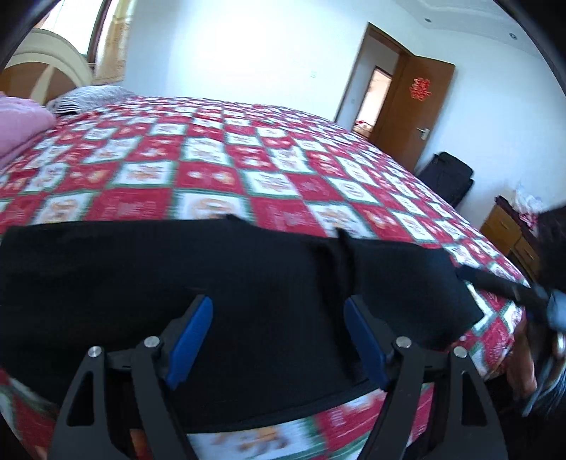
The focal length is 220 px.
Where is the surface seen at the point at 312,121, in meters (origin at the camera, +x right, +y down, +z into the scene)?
(0.205, -0.675, 1.075)

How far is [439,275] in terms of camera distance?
0.750ft

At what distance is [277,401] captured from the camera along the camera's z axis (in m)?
0.110

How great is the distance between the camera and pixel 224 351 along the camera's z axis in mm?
119

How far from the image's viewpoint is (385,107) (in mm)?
2338

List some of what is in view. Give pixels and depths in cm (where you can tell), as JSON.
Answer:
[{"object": "wooden cabinet", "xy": [509, 230]}, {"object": "striped pillow", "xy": [88, 97]}, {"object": "open brown door", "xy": [417, 106], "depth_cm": 184.8}, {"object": "pink blanket", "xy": [17, 124]}, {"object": "bed", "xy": [283, 184], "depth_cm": 33.5}, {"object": "black suitcase", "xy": [445, 177], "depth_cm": 167.6}]

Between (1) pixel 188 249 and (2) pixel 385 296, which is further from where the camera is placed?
(2) pixel 385 296

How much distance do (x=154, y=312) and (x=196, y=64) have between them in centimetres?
235.4

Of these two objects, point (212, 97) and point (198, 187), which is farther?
point (212, 97)

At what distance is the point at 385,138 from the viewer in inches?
96.69

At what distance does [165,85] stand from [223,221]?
229.6 centimetres

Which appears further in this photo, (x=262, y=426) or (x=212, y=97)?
(x=212, y=97)

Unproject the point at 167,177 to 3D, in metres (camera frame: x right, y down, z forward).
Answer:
(-0.143, -0.084, 0.251)

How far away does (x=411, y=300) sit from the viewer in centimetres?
19.1

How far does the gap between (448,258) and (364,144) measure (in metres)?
0.842

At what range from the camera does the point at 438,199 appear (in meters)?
0.641

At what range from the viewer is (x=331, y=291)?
0.566 ft

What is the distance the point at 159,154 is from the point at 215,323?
312 millimetres
